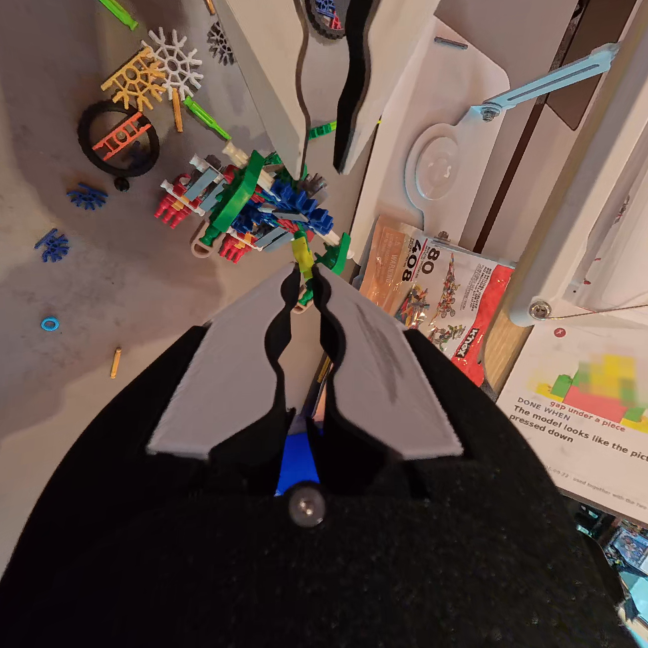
the yellow-green rod near (x=301, y=254)–the model near (x=258, y=208) distance = 3.7cm
depth gap point (x=90, y=384) vs point (x=272, y=112) = 14.9cm
3D distance between point (x=362, y=262) and point (x=194, y=444) = 29.9cm
depth reading for the yellow-green rod near (x=301, y=254) = 13.4cm
the model near (x=258, y=208) depth estimate = 15.0cm
point (x=451, y=261) depth estimate = 41.4cm
point (x=643, y=305) z distance from camera = 19.3cm
point (x=451, y=261)–point (x=90, y=384) distance = 40.5cm
